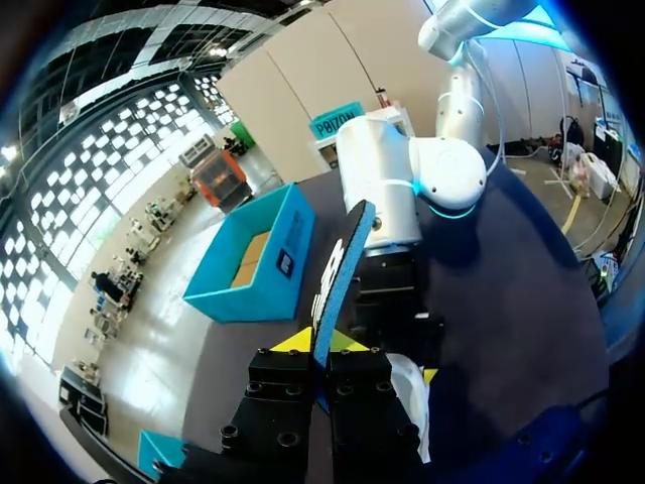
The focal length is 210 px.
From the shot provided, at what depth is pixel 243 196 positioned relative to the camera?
11.361 feet

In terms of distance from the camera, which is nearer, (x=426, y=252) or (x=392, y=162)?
(x=392, y=162)

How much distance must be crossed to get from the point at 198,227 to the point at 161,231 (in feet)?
12.435

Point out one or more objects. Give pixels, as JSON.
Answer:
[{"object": "insole", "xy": [338, 266]}]

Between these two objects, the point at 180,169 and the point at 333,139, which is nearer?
the point at 333,139

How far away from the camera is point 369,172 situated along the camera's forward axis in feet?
0.802

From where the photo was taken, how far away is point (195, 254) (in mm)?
3425

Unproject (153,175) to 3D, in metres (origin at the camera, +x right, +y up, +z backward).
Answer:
(-5.973, 2.552, -5.580)

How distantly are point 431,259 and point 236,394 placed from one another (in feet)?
1.702

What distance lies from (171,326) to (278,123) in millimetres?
3005

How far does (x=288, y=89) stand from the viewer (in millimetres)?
1696

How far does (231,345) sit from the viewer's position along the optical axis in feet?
1.599

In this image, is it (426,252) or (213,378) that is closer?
(426,252)

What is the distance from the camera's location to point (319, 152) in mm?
1597

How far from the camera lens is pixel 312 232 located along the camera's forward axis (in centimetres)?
64.1

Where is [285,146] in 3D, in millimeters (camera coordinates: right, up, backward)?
(-409, 1180, -2286)

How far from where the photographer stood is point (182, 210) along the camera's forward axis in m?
6.990

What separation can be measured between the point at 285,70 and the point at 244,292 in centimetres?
214.8
